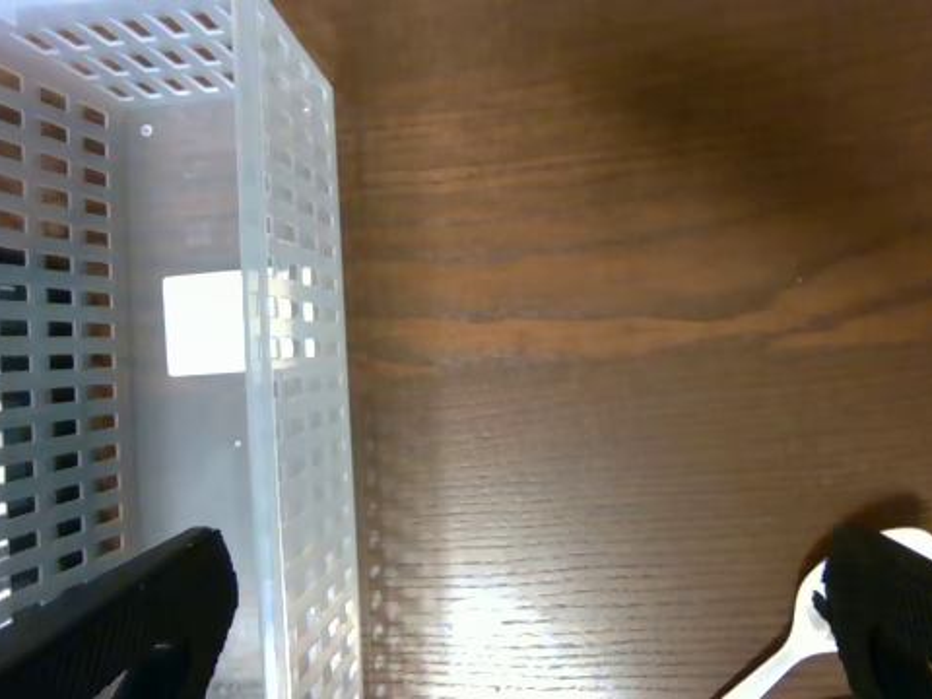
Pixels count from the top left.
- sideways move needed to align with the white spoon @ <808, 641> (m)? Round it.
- right 0.12 m
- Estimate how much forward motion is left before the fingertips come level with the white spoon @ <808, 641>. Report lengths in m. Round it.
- 0.11 m
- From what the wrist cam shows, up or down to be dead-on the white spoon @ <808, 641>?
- down
